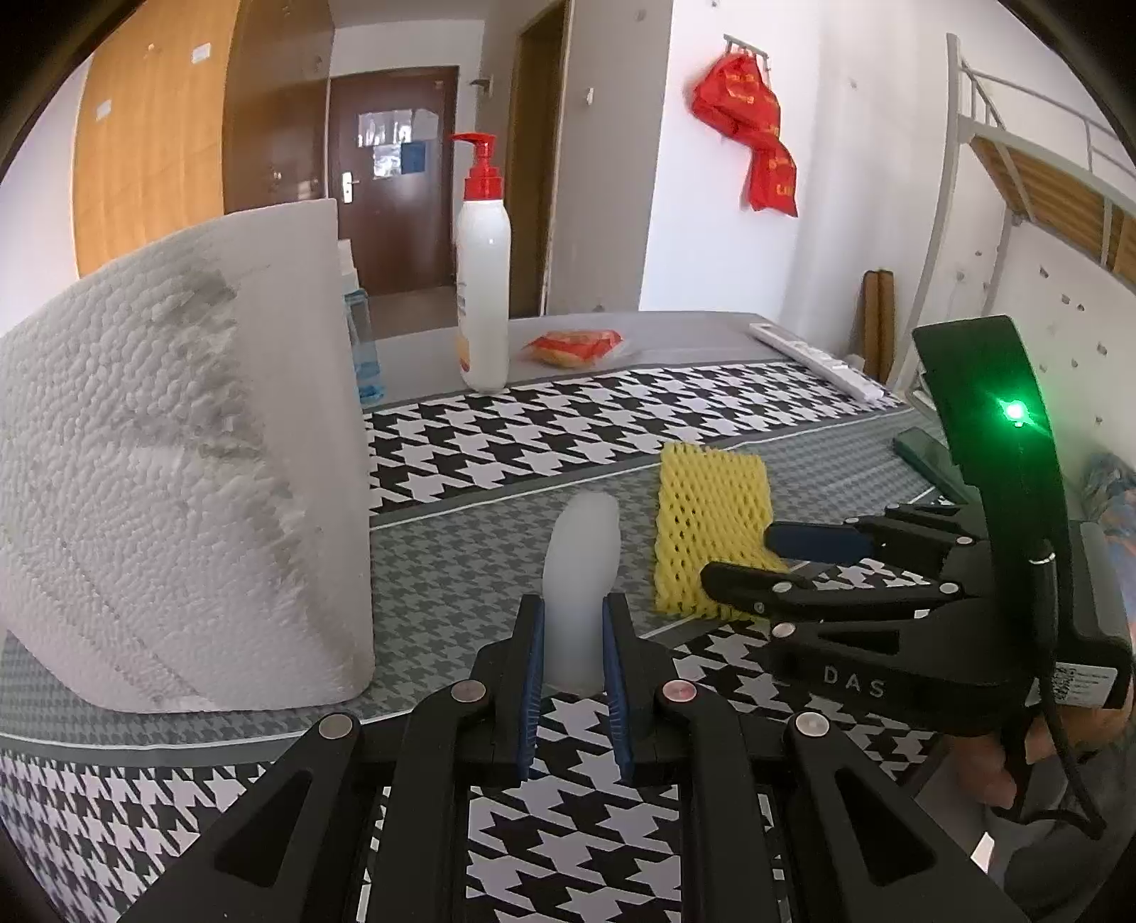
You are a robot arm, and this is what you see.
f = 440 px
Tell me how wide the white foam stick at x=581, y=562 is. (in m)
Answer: The white foam stick at x=581, y=562 is approximately 0.018 m in width.
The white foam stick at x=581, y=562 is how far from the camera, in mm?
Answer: From where the picture was taken, the white foam stick at x=581, y=562 is about 126 mm away.
